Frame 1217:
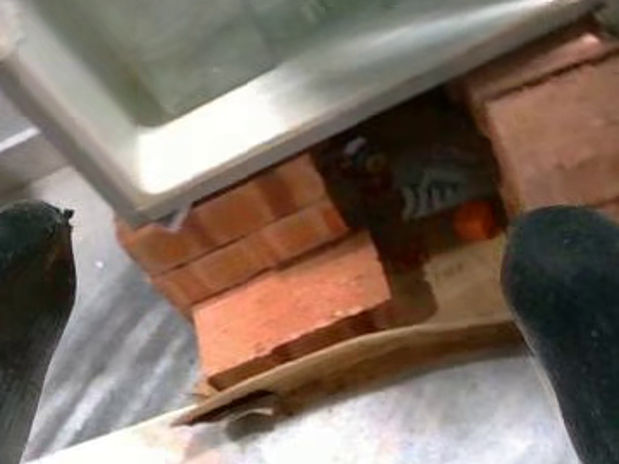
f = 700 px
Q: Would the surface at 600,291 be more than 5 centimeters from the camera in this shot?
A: yes
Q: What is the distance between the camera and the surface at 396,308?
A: Around 72.8 centimeters.
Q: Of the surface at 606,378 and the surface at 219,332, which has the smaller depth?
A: Going with the surface at 606,378.
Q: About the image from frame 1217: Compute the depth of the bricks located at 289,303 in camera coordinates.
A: Around 73.6 centimeters.
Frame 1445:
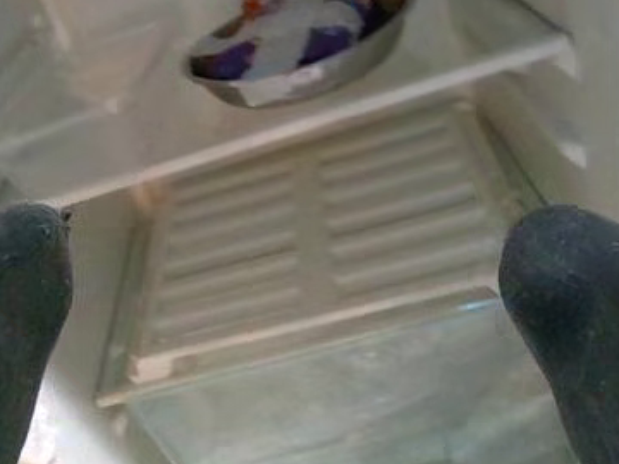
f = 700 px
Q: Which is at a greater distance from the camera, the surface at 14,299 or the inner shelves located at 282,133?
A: I think the inner shelves located at 282,133.
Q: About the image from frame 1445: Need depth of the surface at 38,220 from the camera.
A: It's roughly 8.8 centimeters from the lens.
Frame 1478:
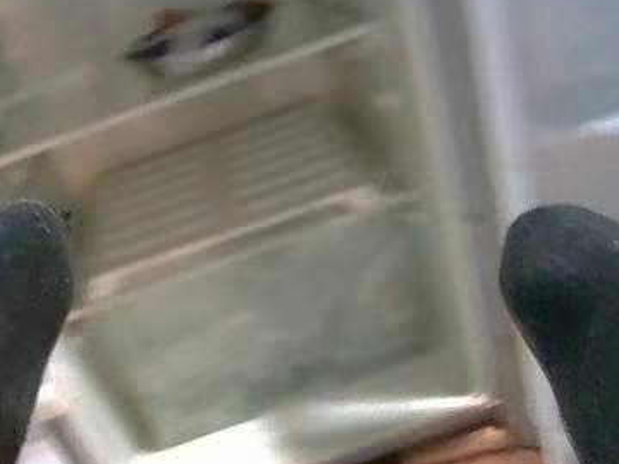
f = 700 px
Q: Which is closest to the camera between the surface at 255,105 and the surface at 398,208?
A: Closer: the surface at 398,208
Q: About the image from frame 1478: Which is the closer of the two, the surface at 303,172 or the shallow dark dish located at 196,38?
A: The shallow dark dish located at 196,38 is the nearer one.
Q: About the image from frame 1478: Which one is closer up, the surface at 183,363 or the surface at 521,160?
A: Closer: the surface at 521,160
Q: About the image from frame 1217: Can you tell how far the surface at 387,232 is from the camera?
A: That's 80.7 centimeters.
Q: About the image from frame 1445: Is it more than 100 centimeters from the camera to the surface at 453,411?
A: no
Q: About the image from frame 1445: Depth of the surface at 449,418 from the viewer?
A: About 60.4 centimeters.
